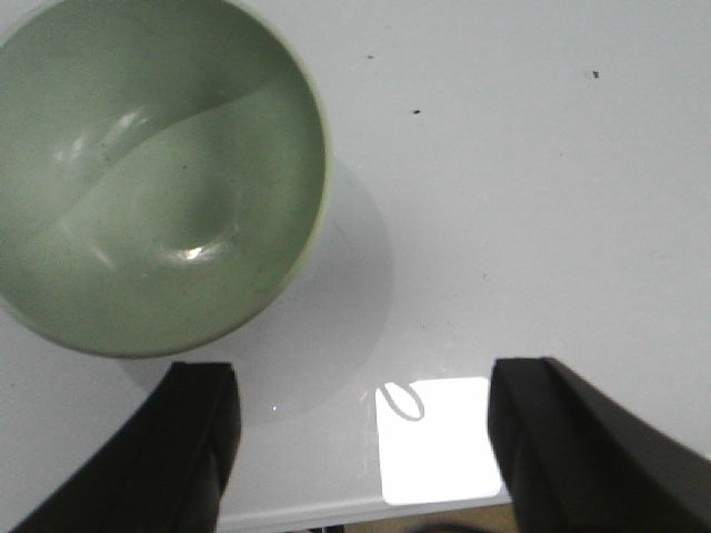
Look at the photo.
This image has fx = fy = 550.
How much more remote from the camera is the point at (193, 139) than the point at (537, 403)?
15.4 centimeters
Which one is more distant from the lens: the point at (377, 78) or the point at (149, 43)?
the point at (377, 78)
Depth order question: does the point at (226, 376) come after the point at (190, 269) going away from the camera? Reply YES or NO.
NO
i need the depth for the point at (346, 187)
25.6 centimeters
